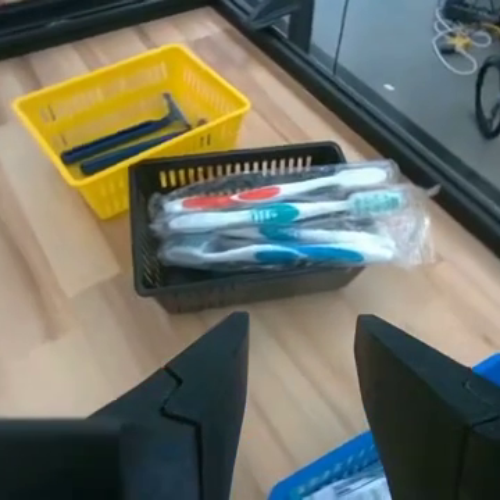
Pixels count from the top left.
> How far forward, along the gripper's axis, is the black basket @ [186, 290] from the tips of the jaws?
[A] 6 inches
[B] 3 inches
[A]
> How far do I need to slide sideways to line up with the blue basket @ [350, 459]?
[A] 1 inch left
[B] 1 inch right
[B]
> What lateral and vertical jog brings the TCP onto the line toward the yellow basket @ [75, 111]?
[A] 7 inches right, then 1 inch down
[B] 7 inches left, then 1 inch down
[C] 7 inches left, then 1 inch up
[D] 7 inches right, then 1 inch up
[C]
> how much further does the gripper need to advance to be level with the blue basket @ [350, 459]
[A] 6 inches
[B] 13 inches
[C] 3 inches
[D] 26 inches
[C]
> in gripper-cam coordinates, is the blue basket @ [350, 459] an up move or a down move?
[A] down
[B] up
[A]
